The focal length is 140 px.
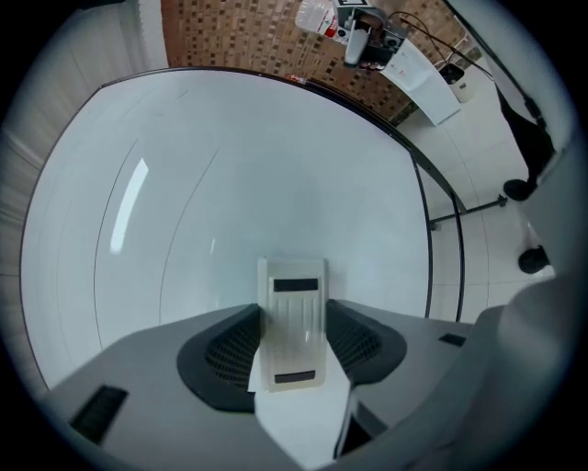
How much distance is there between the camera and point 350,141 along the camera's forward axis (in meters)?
0.20

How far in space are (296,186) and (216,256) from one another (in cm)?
11.2

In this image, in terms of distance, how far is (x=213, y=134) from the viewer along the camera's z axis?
13.6 cm

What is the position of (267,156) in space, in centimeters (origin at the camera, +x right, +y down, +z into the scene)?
(-3.1, -9.0, 15.1)

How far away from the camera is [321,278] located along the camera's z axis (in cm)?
11.2

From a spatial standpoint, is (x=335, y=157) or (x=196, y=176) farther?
(x=335, y=157)

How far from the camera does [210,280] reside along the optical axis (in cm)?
11.2

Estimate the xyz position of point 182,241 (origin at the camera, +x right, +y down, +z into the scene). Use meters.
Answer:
(-0.105, 0.009, 0.110)

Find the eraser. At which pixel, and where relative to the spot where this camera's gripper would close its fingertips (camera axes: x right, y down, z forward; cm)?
(292, 317), offset (-0.9, 1.6, -0.8)

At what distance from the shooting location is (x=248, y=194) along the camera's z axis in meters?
0.14

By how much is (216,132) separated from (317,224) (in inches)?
6.72

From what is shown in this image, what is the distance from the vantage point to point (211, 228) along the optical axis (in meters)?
0.12

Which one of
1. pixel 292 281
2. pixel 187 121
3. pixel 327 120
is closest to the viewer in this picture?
pixel 292 281

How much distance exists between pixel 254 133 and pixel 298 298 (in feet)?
0.63

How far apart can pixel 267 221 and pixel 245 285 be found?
0.07m

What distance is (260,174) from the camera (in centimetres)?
14.5

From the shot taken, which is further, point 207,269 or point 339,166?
point 339,166

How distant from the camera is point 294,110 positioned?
0.18 meters
